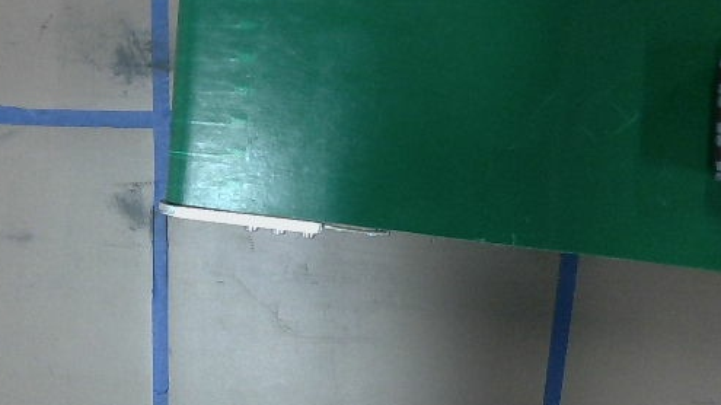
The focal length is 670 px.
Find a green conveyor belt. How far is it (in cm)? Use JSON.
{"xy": [405, 64], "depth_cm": 31.2}
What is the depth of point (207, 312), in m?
0.418
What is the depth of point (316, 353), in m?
0.416
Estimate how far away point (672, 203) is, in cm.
31.1
